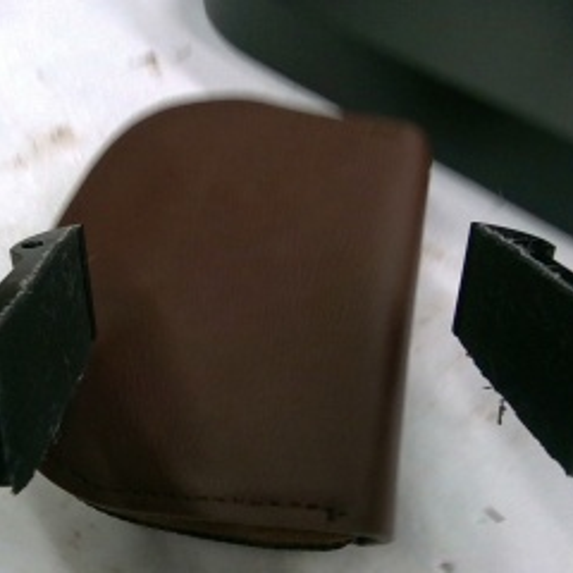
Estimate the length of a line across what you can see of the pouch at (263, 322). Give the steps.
True size ≈ 6.1 cm
Edges: (95, 305), (406, 338)
Apparent size = √((406 − 95)² + (338 − 305)²) = 313 px
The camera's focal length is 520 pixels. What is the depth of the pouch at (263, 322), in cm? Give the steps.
Distance = focal length × true size ÷ apparent size = 520 × 6.1 ÷ 313 = 10.1 cm
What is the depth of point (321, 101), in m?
0.185
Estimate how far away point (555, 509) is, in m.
0.108
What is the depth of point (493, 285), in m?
0.090
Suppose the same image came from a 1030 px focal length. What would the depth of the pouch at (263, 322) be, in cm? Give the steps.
Distance = focal length × true size ÷ apparent size = 1030 × 6.1 ÷ 313 = 20.1 cm
